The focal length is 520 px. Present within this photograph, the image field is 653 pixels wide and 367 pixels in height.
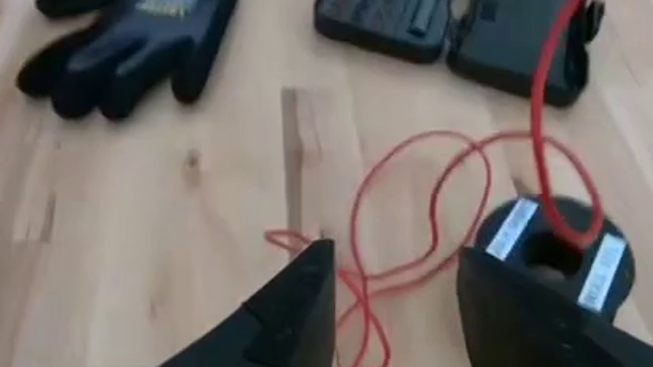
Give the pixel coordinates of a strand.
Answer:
[577, 0]

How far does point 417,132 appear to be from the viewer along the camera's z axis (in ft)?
1.021

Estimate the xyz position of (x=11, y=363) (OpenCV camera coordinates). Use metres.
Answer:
(-0.133, 0.076, 0.225)

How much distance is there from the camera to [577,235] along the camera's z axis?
22.7 cm

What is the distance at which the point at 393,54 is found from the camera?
343mm

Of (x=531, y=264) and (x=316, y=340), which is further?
(x=531, y=264)

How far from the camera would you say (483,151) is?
1.006 ft

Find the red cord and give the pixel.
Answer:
(432, 213)

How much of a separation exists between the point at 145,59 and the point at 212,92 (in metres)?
0.042

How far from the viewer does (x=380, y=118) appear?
12.43 inches

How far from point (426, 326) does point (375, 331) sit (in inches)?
0.98

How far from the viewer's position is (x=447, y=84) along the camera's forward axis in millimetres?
336

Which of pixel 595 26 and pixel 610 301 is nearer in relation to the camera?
pixel 610 301

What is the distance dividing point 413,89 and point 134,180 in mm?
177

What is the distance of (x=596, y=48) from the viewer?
14.51 inches

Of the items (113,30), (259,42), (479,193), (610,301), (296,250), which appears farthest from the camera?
(259,42)

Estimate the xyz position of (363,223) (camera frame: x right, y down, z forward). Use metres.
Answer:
(0.020, 0.021, 0.274)

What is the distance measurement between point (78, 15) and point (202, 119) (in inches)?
4.87

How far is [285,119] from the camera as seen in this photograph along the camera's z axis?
31.0 cm
